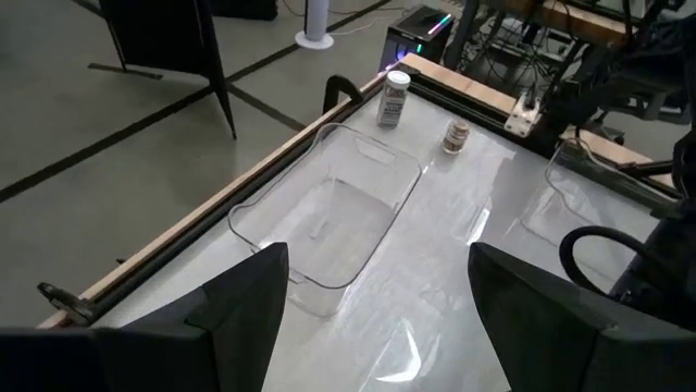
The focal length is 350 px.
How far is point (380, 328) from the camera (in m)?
0.464
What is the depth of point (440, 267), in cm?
53.8
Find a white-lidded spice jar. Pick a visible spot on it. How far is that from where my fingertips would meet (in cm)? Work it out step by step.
Where the fingertips would meet: pixel (382, 260), depth ≈ 11.0 cm
White-lidded spice jar: pixel (395, 92), depth ≈ 67.6 cm
Ahead = object depth - fingertip depth = 67.6 - 11.0 = 56.6 cm
Right of the fingertips ≈ 7.6 cm
Down from the fingertips ≈ -22.5 cm
Distance = sqrt(ahead^2 + right^2 + down^2) = sqrt(56.6^2 + 7.6^2 + (-22.5)^2) = 61.4 cm
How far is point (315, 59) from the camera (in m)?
2.654
